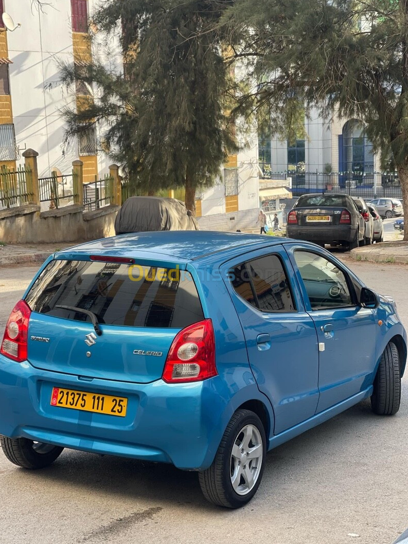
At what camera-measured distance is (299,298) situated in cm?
499

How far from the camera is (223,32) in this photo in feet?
69.6

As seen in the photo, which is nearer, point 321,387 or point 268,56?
point 321,387

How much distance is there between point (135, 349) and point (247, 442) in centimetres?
86

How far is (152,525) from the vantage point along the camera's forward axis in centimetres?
404

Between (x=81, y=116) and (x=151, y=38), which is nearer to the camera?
(x=151, y=38)

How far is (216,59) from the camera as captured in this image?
22321mm

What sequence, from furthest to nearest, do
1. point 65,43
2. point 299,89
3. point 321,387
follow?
point 65,43 > point 299,89 > point 321,387

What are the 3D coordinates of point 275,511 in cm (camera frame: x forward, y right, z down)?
(423, 40, 135)

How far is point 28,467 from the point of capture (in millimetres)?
4831

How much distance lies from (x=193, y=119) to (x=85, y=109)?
6134mm

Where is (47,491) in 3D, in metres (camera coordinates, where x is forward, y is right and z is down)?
(4.53, -0.94, 1.32)

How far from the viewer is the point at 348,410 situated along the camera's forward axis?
628cm

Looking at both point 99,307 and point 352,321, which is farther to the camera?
point 352,321

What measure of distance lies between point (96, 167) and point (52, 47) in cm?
597

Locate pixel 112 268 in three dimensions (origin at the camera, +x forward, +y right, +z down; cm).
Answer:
(443, -53, -2)

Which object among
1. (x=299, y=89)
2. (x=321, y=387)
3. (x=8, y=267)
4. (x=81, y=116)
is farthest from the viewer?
(x=81, y=116)

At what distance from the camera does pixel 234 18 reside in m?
19.6

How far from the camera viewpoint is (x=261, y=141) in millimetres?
26504

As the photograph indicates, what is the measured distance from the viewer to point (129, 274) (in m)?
4.35

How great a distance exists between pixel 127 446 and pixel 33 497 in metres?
0.76

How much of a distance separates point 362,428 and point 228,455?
202 cm

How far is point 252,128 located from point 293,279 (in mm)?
21637
